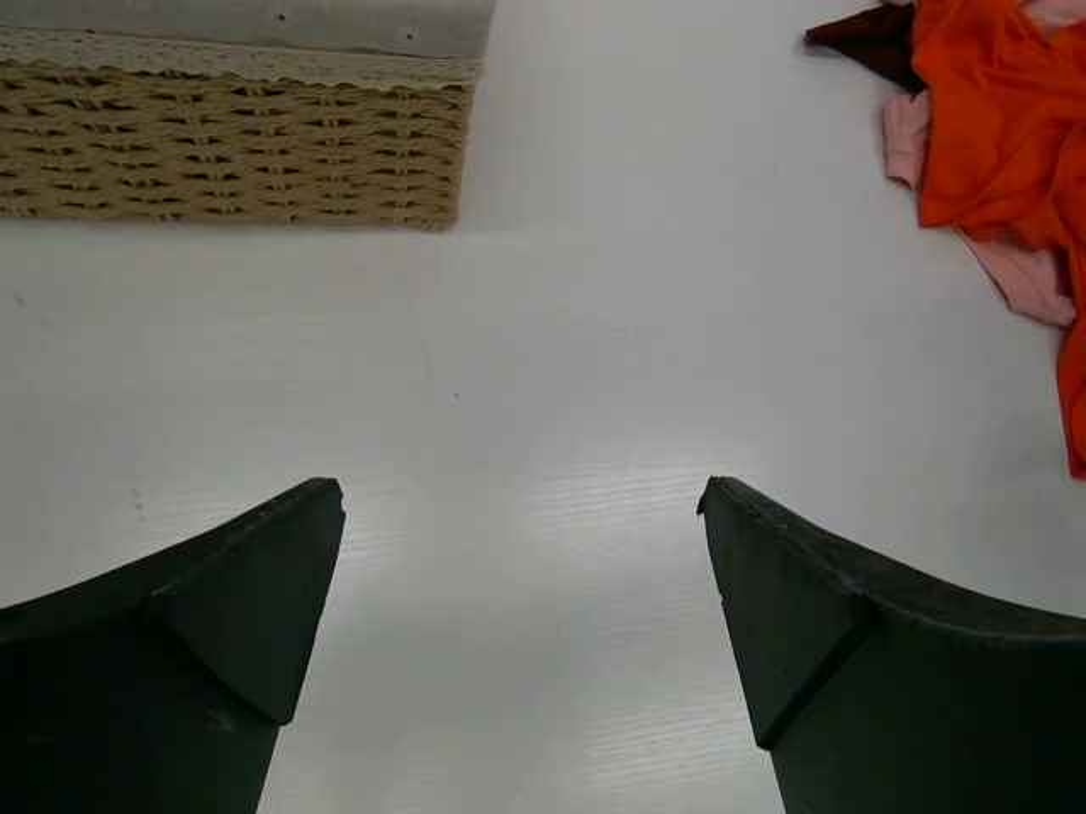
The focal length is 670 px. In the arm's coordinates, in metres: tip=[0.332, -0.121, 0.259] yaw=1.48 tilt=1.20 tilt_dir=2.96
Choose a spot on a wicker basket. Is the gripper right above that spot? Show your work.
Wicker basket: at (99, 143)
Where the gripper would land: (439, 571)
Gap right in the image ≈ -0.179 m
Gap up in the image ≈ 0.195 m
Image right, in the arm's axes = (cos(yaw), sin(yaw)) = (cos(1.48), sin(1.48)) = (0.091, 0.996)
Image up, in the arm's axes = (-sin(yaw), cos(yaw)) = (-0.996, 0.091)
Move = gap right · image right + gap up · image up = -0.179 · (0.091, 0.996) + 0.195 · (-0.996, 0.091) = (-0.211, -0.161) m
New position = tip + move = (0.332, -0.121) + (-0.211, -0.161) = (0.121, -0.282) m
Distance to move = √((-0.211)² + (-0.161)²) = 0.265 m
Lined up (within 0.02 m)? 0.265 ≥ 0.02, so no
